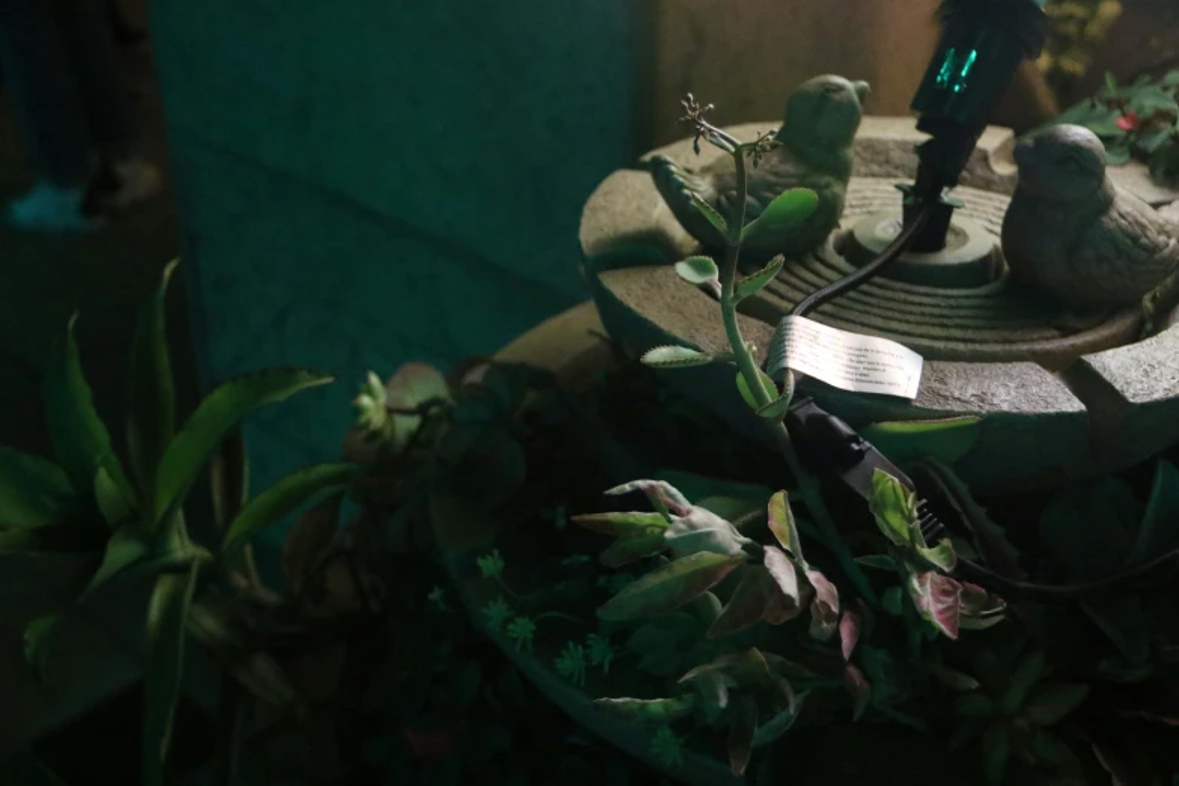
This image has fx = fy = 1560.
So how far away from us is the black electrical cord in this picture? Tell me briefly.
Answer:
It's about 73.0 cm away.
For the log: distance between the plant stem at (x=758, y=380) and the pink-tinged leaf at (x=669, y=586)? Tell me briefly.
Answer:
About 9.1 cm, straight-line.
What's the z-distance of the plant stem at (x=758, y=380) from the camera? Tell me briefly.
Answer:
Looks like 61.0 cm.
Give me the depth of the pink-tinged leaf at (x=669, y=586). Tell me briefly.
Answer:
I'd say 57.8 cm.
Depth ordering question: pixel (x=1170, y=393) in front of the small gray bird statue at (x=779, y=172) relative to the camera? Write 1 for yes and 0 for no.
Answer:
1
